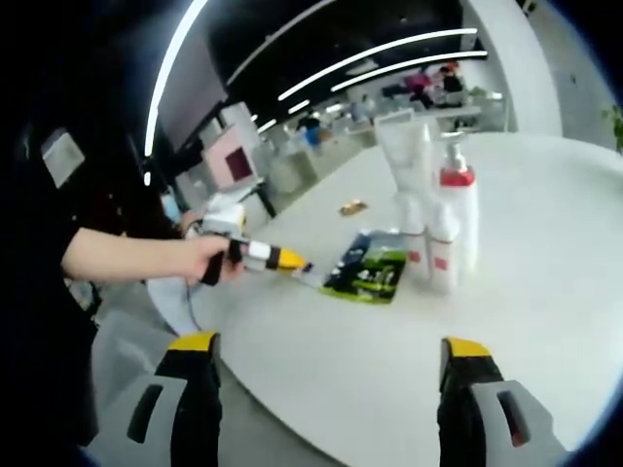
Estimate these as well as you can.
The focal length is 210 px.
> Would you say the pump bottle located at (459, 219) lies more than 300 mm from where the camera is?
no
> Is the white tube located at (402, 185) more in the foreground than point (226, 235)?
yes
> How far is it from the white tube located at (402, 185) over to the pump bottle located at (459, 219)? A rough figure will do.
around 75 mm
